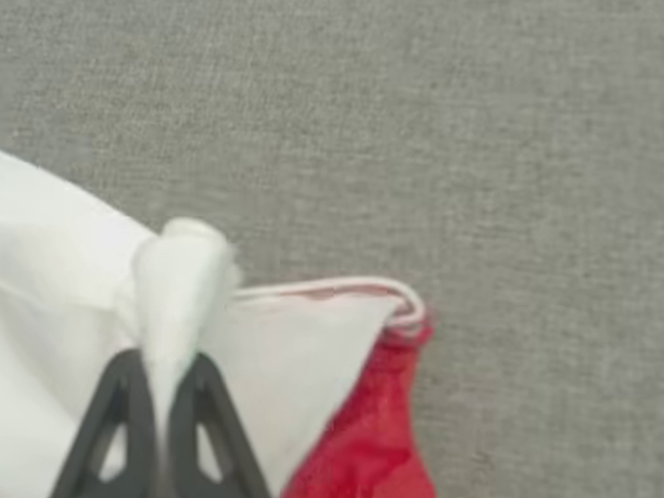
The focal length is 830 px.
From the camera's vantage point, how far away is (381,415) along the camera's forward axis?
16.3 centimetres

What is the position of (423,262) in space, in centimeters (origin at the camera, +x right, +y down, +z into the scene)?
(2.0, 0.3, 19.2)

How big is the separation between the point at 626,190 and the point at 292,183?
0.075 metres

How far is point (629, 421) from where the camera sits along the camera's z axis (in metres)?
0.174

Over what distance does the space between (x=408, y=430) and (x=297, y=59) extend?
0.354 ft

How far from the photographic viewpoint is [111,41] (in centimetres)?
23.3

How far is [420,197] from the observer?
0.661 feet

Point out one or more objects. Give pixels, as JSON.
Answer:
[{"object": "bunched white sleeve", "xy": [188, 265]}]

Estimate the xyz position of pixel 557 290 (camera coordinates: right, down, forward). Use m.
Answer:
(0.047, 0.009, 0.188)

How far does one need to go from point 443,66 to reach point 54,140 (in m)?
0.102

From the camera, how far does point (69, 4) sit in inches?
9.57

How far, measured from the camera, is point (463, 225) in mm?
197

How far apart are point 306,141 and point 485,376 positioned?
0.073 m

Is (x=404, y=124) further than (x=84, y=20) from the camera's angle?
No

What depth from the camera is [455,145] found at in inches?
8.23

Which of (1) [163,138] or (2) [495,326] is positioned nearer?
(2) [495,326]

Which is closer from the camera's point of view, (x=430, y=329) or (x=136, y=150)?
(x=430, y=329)

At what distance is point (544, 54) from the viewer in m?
0.223
